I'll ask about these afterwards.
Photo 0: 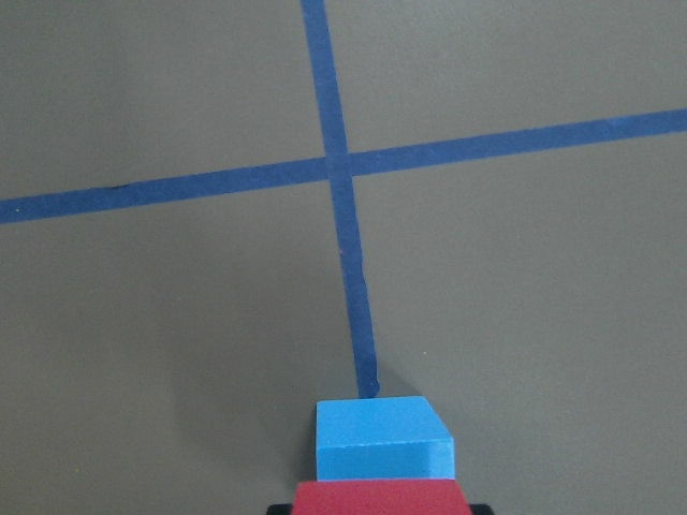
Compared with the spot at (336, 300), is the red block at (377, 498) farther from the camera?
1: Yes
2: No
2
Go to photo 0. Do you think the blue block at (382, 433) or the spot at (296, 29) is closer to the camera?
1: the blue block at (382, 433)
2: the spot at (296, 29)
1
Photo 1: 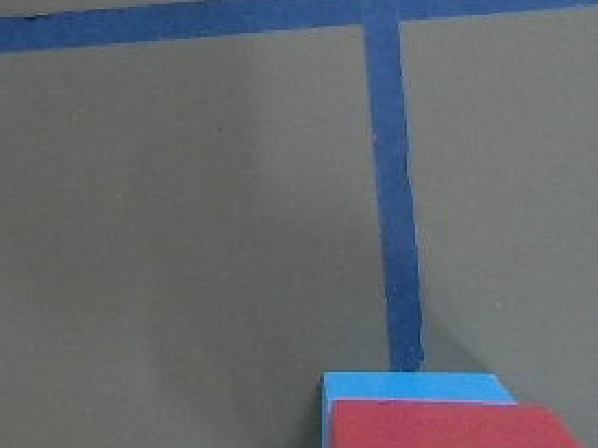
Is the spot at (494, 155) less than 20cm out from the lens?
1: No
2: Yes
1
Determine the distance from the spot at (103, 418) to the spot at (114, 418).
0.3cm
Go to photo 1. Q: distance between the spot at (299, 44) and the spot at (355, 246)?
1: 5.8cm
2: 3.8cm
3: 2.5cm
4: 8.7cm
1
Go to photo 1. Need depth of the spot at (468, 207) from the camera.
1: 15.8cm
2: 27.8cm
2
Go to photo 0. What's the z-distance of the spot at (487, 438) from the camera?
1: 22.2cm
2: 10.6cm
1
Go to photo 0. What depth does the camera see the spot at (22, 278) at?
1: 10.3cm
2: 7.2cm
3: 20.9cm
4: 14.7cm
3
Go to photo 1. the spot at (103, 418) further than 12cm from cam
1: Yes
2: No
1
